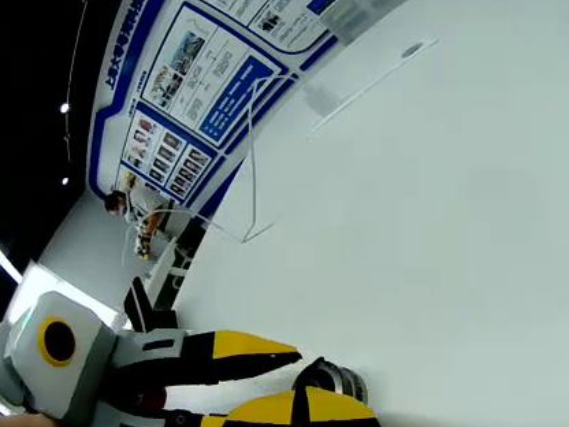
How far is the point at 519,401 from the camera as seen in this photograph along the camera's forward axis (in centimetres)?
6.0

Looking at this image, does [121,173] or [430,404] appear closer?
[430,404]

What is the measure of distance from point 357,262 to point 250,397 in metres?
0.135

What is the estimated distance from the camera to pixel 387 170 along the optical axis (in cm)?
23.1

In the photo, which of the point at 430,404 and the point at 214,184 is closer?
the point at 430,404

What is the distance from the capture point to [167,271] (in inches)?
79.47

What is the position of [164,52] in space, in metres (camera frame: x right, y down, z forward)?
(-1.057, -1.452, 2.128)

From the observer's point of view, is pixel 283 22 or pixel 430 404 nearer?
pixel 430 404

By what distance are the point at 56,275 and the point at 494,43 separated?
5116 mm

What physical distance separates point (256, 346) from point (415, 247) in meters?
0.106

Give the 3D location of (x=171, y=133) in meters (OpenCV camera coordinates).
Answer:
(-1.204, -0.883, 2.871)

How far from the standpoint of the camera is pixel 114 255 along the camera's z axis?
4028mm

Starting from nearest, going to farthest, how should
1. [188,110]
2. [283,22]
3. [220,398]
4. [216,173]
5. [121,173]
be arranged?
[220,398] < [283,22] < [188,110] < [216,173] < [121,173]

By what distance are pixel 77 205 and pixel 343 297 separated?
518.9 centimetres

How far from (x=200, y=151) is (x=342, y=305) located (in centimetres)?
304.8

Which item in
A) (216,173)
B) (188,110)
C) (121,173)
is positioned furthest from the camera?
(121,173)

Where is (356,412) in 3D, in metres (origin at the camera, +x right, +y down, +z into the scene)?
(0.022, 0.062, 0.074)

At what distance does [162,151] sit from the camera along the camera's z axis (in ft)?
10.176

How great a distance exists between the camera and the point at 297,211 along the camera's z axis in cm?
33.8

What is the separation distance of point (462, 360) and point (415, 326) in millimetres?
34

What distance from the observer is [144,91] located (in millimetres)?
2496

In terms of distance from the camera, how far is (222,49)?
6.707 ft

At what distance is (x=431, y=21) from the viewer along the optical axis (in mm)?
378
